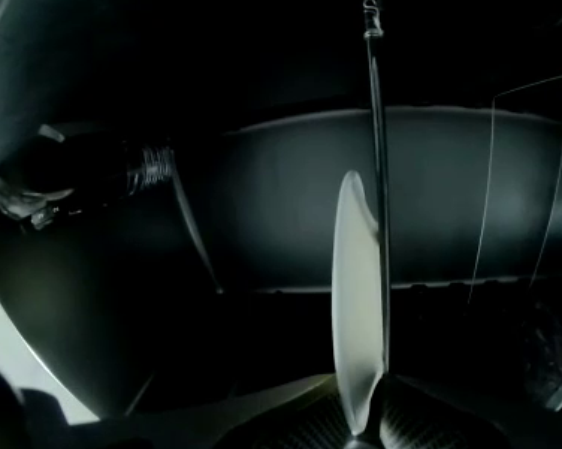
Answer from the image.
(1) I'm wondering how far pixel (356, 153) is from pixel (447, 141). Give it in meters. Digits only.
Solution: 0.121
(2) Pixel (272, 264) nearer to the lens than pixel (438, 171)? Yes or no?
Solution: no
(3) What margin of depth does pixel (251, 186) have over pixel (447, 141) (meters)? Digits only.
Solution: 0.118
